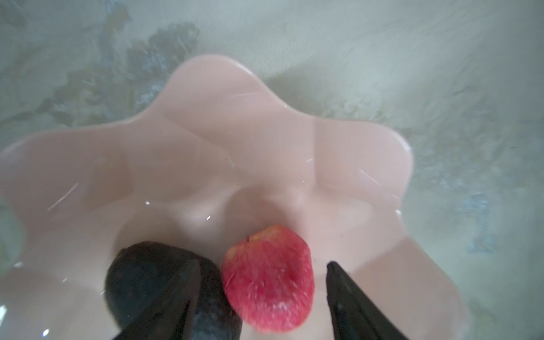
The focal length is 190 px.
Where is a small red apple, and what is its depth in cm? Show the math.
Location: (266, 279)
Edge pixels: (223, 286), (313, 274)
Apparent size = sqrt((313 - 223)^2 + (286 - 274)^2) = 91 px
Physical size ≈ 5.6 cm
Depth = focal length * physical size / apparent size = 190 * 5.6 / 91 = 11.7 cm
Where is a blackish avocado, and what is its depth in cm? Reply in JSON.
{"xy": [138, 282], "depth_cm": 10.5}
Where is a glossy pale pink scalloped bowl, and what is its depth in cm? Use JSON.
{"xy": [264, 132], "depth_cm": 11.6}
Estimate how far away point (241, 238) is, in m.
0.151
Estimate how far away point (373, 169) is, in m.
0.108
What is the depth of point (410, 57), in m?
0.162
